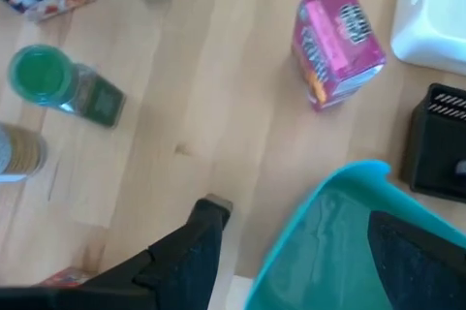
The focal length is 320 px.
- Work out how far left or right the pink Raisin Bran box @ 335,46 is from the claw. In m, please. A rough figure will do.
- right by 0.04 m
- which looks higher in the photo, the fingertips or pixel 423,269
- the fingertips
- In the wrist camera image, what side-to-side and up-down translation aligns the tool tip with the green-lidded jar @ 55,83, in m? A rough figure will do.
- left by 0.17 m, up by 0.04 m
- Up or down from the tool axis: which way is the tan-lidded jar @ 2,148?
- down
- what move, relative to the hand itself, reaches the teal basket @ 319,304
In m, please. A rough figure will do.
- right by 0.05 m, down by 0.20 m, forward by 0.18 m
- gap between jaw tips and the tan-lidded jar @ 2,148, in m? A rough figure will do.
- 0.29 m
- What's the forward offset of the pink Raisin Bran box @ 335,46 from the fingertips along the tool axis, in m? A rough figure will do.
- 0.16 m
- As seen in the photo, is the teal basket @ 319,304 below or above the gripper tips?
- below
